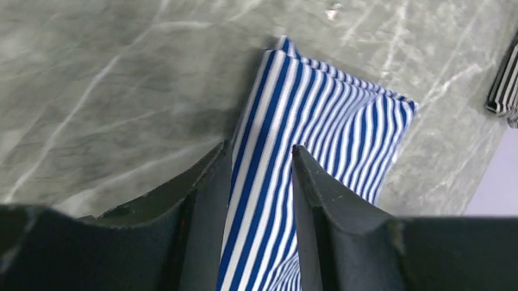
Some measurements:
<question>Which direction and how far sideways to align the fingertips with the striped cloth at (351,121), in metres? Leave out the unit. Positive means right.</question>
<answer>0.063</answer>
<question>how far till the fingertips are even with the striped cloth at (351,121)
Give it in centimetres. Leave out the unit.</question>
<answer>7.7</answer>
